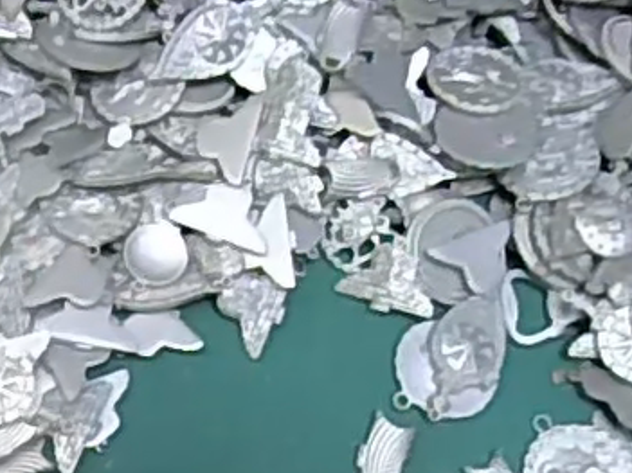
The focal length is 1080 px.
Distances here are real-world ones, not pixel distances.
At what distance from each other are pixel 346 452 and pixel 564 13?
0.206 m

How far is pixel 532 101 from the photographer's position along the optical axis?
0.438 meters

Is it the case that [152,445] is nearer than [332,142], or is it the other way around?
[152,445]

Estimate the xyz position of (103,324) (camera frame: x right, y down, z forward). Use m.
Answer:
(-0.076, 0.032, 0.382)

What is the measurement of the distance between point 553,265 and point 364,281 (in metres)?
0.069

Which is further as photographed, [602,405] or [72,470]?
[602,405]

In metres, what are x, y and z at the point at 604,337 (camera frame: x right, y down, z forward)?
(0.103, 0.037, 0.412)

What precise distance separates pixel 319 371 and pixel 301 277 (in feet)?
0.117

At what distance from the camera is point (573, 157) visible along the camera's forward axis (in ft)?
1.412

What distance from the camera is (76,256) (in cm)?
38.7

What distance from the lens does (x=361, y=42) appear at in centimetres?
41.8

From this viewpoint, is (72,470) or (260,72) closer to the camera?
(72,470)

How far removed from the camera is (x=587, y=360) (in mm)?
416

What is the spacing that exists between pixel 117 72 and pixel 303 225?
0.093m

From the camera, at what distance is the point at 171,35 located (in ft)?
1.338

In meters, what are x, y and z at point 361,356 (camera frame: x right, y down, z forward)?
(0.016, 0.044, 0.403)

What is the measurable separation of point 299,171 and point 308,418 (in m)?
0.092

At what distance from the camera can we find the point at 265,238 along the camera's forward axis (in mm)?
402

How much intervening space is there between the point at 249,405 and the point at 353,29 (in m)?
0.145

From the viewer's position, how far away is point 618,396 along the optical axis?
408 millimetres

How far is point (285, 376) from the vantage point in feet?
1.295
